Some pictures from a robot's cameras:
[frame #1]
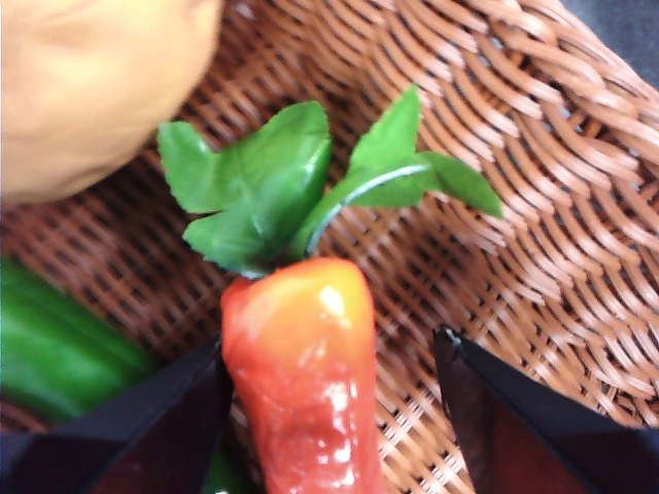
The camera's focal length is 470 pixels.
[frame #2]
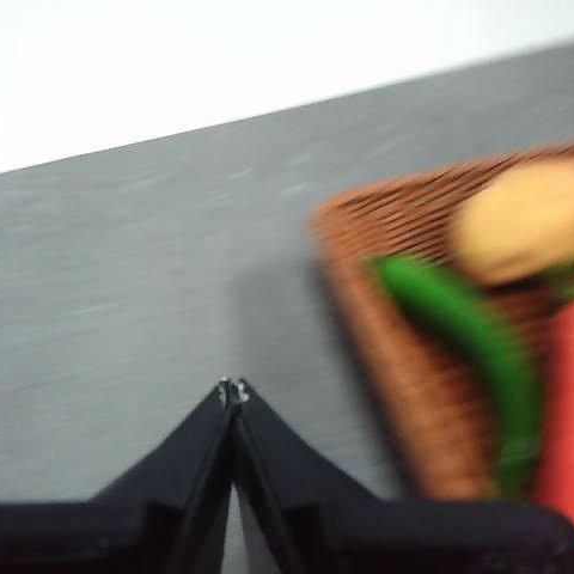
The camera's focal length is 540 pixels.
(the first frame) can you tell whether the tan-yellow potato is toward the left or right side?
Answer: left
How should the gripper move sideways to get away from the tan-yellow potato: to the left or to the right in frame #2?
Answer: left
